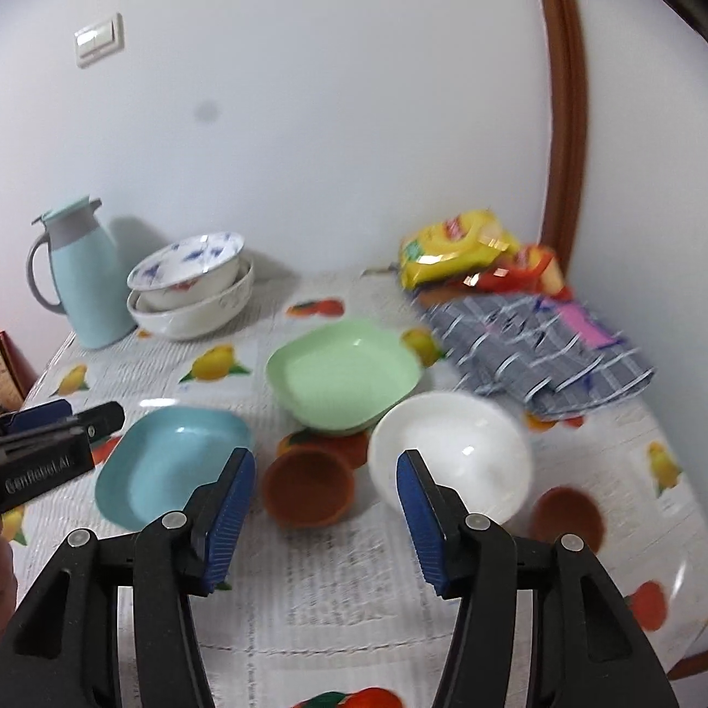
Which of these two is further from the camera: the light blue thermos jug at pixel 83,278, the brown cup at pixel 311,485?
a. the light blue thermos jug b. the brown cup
a
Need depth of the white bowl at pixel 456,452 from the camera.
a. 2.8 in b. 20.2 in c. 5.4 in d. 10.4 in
d
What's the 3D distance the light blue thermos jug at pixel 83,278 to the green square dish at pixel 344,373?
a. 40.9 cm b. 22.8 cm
a
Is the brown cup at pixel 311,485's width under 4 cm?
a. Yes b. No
b
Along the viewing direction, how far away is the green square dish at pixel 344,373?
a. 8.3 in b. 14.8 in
b
